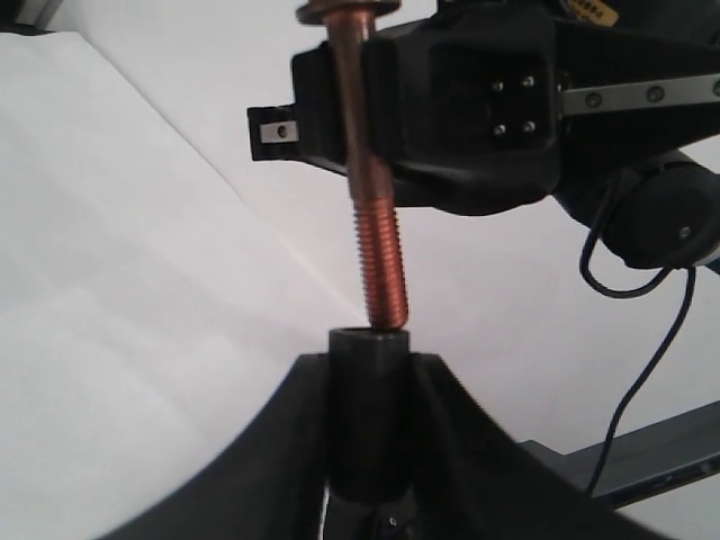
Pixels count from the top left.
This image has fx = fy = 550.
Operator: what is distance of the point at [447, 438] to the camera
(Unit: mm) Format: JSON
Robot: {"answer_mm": 82}
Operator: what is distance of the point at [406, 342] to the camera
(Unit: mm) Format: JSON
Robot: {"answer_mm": 109}
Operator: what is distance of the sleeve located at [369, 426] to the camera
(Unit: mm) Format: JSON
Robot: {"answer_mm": 104}
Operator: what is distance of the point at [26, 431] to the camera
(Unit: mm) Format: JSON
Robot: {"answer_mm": 348}
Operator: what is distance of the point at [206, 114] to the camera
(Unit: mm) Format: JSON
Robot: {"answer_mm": 724}
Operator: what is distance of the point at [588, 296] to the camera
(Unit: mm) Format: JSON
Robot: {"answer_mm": 681}
